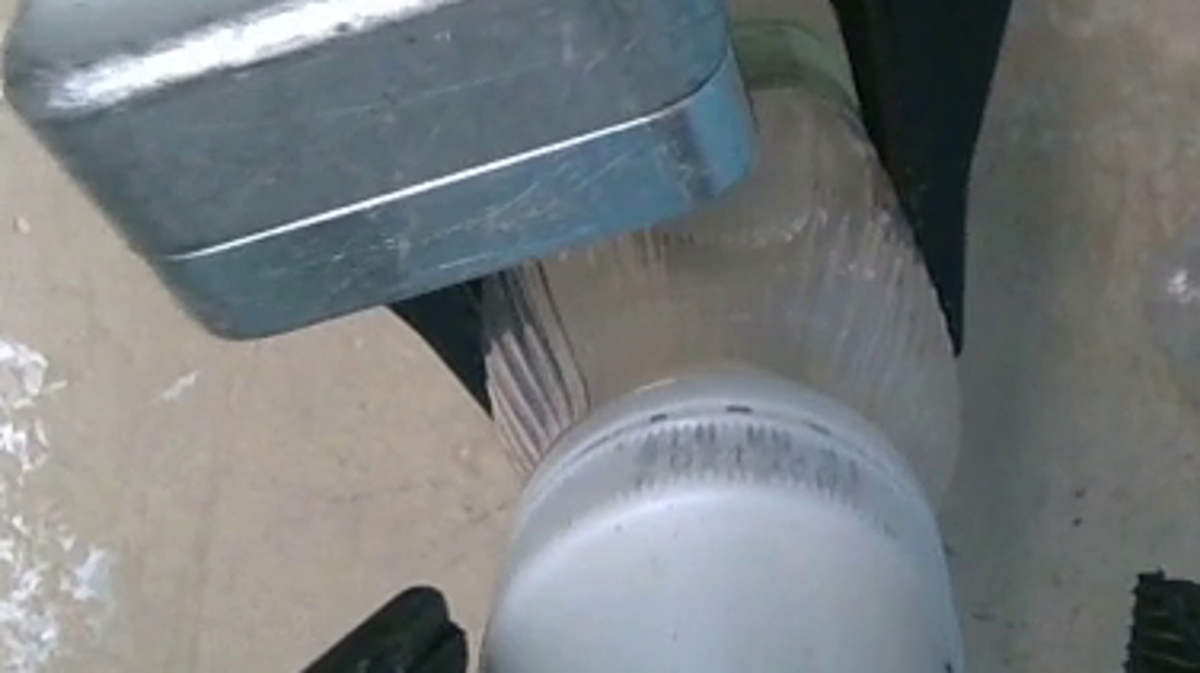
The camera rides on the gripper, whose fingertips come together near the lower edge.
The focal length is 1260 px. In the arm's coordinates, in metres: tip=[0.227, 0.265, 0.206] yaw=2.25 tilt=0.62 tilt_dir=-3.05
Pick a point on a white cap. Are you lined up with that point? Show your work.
White cap: pixel (726, 645)
Spot straight below the gripper: (798, 651)
Gap right in the picture ≈ -0.006 m
Gap up in the picture ≈ 0.002 m
Picture right, in the arm's axes = (cos(yaw), sin(yaw)) = (cos(2.25), sin(2.25)) = (-0.628, 0.778)
Picture up, in the arm's axes = (-sin(yaw), cos(yaw)) = (-0.778, -0.628)
Move = gap right * picture right + gap up * picture up = -0.006 * (-0.628, 0.778) + 0.002 * (-0.778, -0.628) = (0.002, -0.006) m
Goal = tip + move = (0.227, 0.265) + (0.002, -0.006) = (0.229, 0.259) m
Distance to move = sqrt(0.002^2 + (-0.006)^2) = 0.006 m
Lined up (within 0.02 m)? 0.006 < 0.02, so yes
